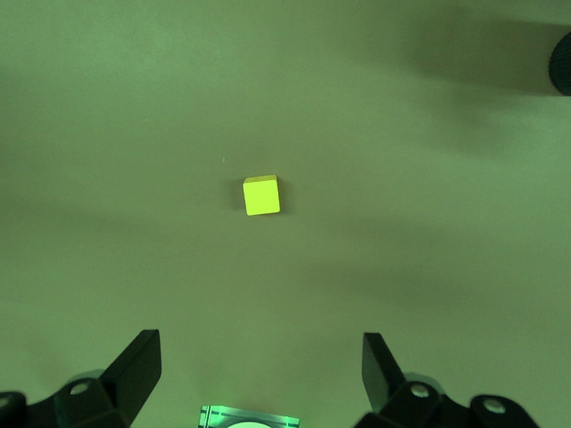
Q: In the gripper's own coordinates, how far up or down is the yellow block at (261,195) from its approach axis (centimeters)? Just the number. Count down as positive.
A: -4.8
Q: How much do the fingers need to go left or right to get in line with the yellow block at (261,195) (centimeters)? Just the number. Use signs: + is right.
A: -2.5
